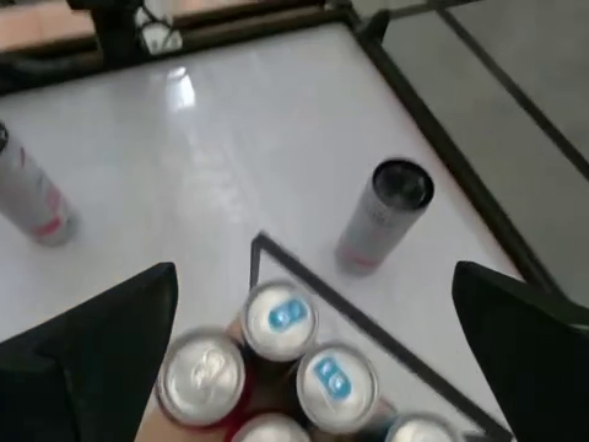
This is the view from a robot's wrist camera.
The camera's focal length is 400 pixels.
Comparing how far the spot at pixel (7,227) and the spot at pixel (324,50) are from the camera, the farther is the spot at pixel (324,50).
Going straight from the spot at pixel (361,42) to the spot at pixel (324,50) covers 0.061 metres.
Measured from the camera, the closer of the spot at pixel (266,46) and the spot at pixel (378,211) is the spot at pixel (378,211).
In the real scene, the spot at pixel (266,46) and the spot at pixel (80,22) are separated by 0.294 metres, point to point.
